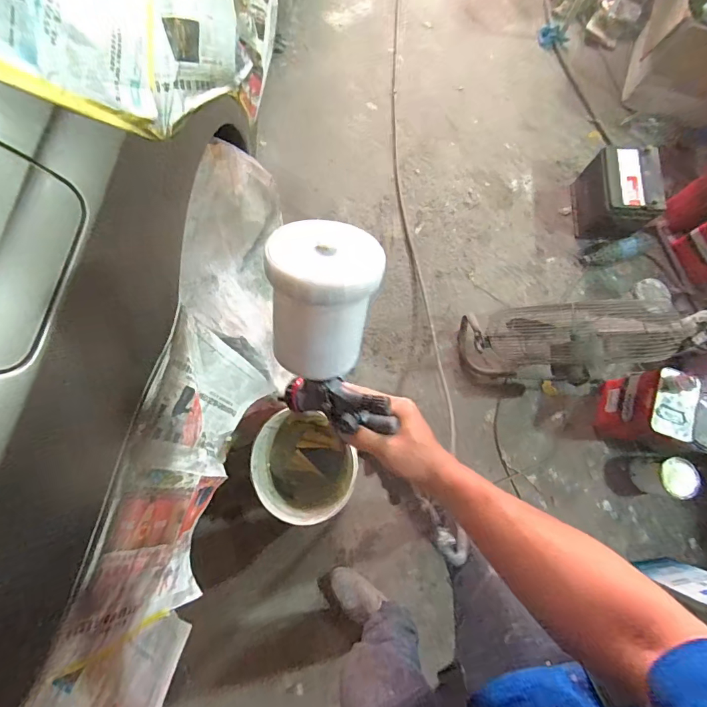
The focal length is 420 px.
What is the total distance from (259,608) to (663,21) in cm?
202.8

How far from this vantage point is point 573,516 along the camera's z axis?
1.241m

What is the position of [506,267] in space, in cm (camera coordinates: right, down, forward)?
(49.7, -28.3, 136.3)

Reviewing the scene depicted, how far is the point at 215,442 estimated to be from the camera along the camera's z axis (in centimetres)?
96.1

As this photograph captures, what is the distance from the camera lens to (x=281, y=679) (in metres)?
1.156

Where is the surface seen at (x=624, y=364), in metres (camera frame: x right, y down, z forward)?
(0.768, 0.027, 1.200)

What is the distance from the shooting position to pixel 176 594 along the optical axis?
2.778 ft

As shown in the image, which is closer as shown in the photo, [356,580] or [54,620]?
[54,620]

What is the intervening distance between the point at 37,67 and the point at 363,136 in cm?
115.6

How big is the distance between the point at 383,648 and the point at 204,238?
874 mm

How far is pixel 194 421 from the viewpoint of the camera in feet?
2.537

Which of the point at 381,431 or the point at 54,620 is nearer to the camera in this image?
the point at 381,431

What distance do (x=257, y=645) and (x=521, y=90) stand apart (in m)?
1.918

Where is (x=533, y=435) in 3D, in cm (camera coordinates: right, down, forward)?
(54.2, 24.1, 128.6)

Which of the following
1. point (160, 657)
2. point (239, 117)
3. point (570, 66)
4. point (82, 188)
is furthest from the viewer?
point (570, 66)

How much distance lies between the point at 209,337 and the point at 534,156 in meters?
1.263

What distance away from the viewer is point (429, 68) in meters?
1.473

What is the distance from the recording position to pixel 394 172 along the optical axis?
1403 millimetres

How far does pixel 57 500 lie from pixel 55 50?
1.708ft

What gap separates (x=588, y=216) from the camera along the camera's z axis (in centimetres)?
131.2

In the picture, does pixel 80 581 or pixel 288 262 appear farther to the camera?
pixel 80 581

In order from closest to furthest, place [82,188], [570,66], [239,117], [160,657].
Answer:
[82,188]
[160,657]
[239,117]
[570,66]

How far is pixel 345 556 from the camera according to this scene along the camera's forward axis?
121.1 centimetres
